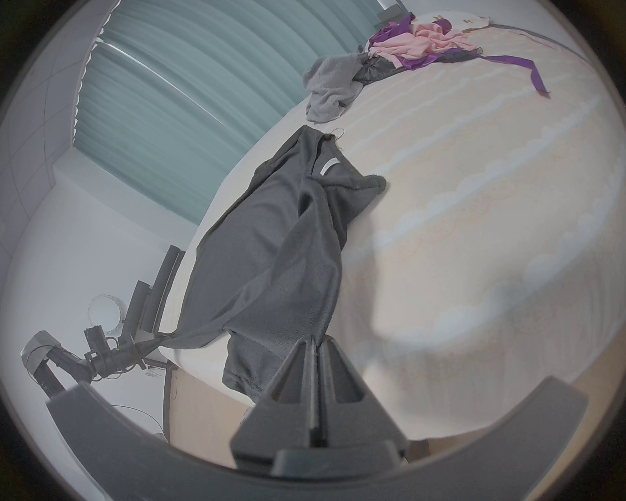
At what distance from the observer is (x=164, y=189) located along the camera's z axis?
67.72 inches

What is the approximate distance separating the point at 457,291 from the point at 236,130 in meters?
1.878

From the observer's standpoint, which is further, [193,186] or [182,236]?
[182,236]

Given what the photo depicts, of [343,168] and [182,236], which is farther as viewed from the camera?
[182,236]

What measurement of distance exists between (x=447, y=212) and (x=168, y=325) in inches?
33.95

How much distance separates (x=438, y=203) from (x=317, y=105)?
350 mm

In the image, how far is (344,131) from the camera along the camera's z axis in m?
0.256

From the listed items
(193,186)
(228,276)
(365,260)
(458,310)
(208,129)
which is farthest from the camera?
(193,186)

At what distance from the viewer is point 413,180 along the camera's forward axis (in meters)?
0.128

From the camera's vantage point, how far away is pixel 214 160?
1.542 meters

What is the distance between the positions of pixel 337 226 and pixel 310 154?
0.200 m

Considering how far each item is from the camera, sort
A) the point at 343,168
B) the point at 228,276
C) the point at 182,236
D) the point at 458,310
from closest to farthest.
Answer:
the point at 458,310
the point at 343,168
the point at 228,276
the point at 182,236

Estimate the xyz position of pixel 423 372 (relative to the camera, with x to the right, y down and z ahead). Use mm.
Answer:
(60, 67, 70)

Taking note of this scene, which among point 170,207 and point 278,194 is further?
point 170,207

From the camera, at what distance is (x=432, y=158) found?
122 mm

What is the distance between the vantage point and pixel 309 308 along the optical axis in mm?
109

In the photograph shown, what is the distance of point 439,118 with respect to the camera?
13.2 centimetres

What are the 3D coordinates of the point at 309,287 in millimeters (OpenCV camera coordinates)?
(-2, 27, 119)

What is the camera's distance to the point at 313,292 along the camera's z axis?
0.377 feet

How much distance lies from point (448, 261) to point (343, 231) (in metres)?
0.082

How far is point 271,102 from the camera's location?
114.5 cm

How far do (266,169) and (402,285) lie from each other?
0.393m

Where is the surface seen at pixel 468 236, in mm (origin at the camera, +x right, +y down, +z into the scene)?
(98, -9, 82)
